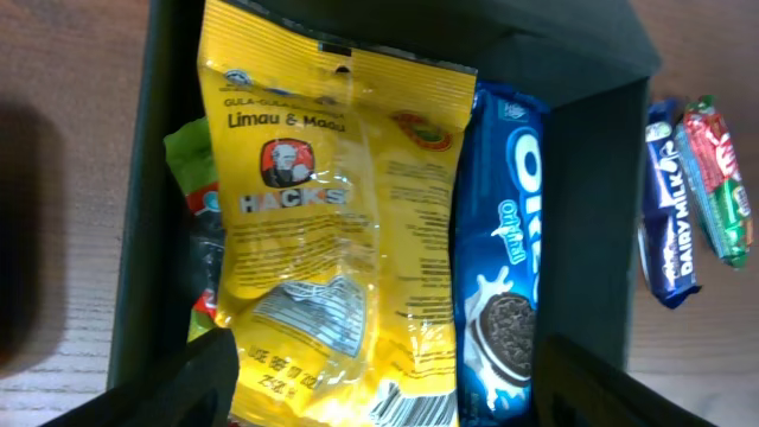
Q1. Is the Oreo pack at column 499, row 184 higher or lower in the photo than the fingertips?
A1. Higher.

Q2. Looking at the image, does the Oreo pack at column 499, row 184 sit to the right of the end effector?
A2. yep

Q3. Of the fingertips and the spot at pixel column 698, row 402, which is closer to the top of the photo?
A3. The fingertips.

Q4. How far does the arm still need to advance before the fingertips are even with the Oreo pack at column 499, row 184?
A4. 10.8 cm.

